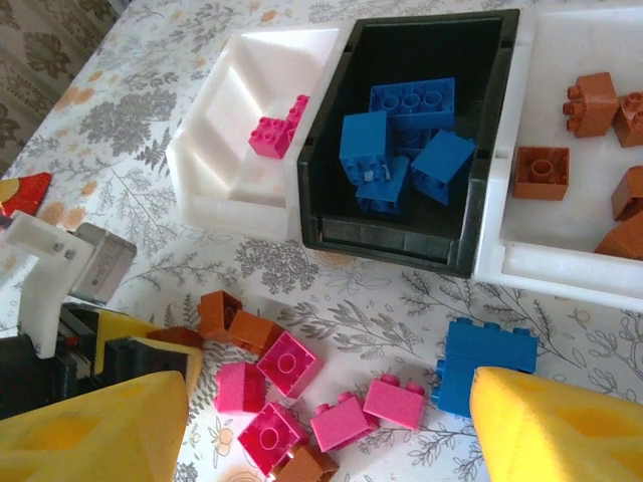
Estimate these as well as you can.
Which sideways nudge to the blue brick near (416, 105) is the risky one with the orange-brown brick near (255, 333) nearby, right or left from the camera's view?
left
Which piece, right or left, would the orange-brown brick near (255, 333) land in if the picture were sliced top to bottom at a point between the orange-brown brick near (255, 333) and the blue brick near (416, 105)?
left
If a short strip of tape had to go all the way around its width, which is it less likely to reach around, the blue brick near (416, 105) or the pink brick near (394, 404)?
the blue brick
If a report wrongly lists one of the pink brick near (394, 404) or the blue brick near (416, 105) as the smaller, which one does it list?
the blue brick
